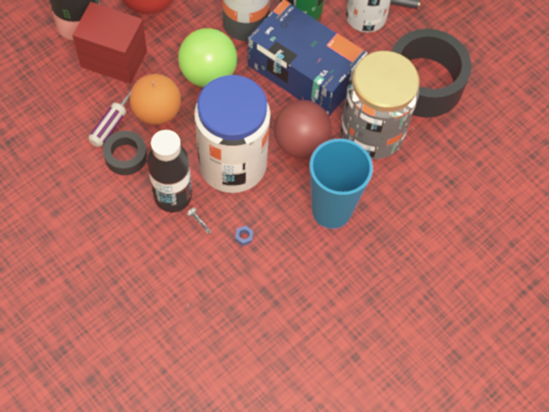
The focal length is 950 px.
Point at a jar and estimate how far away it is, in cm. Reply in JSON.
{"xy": [380, 103], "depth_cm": 104.1}
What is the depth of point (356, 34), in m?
1.229
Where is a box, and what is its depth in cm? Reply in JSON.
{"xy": [303, 57], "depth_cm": 113.7}
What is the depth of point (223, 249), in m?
1.094
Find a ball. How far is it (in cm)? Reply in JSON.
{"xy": [302, 128], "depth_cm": 109.2}
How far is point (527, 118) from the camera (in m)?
1.184
